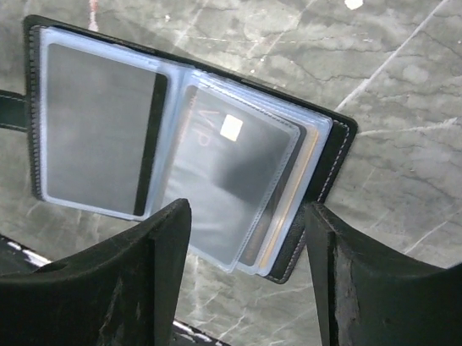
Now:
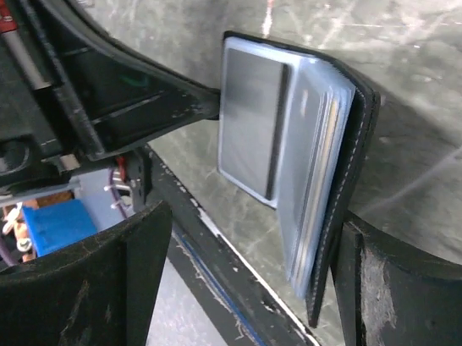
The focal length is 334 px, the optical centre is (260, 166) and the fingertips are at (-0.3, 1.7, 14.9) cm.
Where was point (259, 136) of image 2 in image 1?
[117, 151]
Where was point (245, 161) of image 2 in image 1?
[94, 180]
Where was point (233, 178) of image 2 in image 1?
[71, 202]
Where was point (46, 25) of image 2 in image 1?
out of view
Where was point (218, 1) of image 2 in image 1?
out of view
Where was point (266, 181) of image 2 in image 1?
[135, 197]
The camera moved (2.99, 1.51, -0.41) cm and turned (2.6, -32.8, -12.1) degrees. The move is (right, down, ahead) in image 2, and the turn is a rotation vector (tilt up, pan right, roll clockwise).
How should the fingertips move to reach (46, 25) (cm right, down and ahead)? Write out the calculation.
Match in image 1: out of view, so can't triangulate
Depth by eye ≈ 16.9 cm
Right of the camera ≈ -11.0 cm
Down from the camera ≈ -7.2 cm
From the fingertips = (right, down, depth) - fingertips = (-11.0, -7.2, 16.9) - (-0.3, 1.7, 14.9) = (-10.7, -8.9, 2.0) cm
Between the fingers? no
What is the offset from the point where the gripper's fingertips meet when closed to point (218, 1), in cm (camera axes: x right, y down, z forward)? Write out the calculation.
Match in image 1: out of view, so can't triangulate
Depth by eye ≈ 21.8 cm
Right of the camera = (x - centre x) · depth / focal length = (218 - 260) · 21.8 / 334 = -2.7 cm
Down from the camera = (y - centre y) · depth / focal length = (1 - 166) · 21.8 / 334 = -10.8 cm
From the fingertips = (right, down, depth) - fingertips = (-2.7, -10.8, 21.8) - (-0.3, 1.7, 14.9) = (-2.4, -12.5, 6.9) cm
Between the fingers? no
